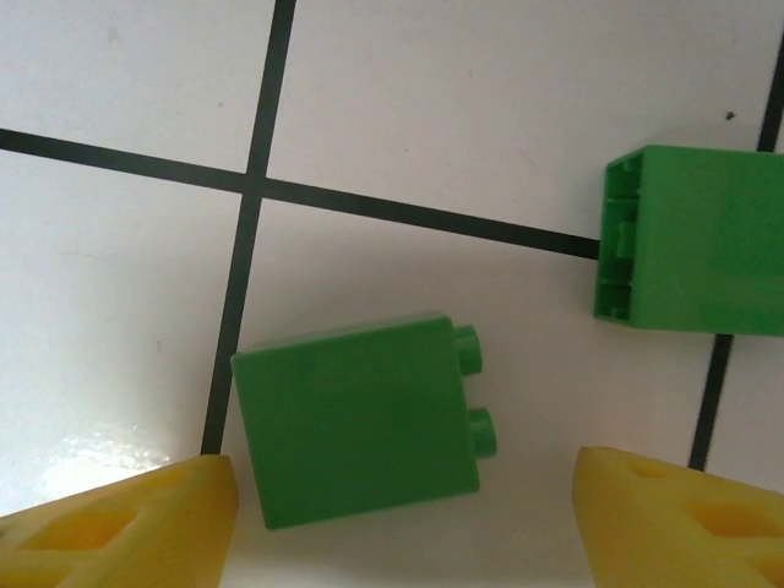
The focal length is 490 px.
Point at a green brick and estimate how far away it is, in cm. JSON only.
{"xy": [355, 420], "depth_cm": 8.3}
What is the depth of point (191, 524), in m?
0.076
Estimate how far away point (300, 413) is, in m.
0.083
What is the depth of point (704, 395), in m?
0.100
